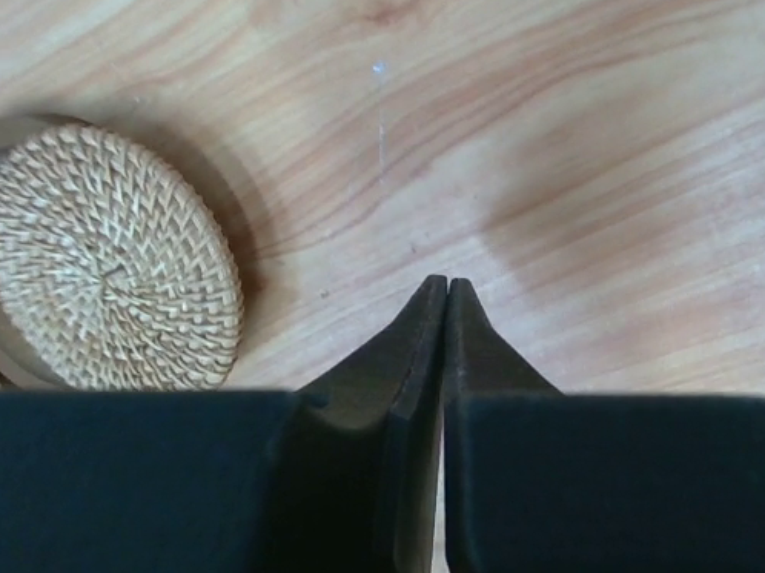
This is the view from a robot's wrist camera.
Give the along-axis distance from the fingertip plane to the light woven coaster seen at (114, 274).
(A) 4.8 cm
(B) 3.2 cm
B

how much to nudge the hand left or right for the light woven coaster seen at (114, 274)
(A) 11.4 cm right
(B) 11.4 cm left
B

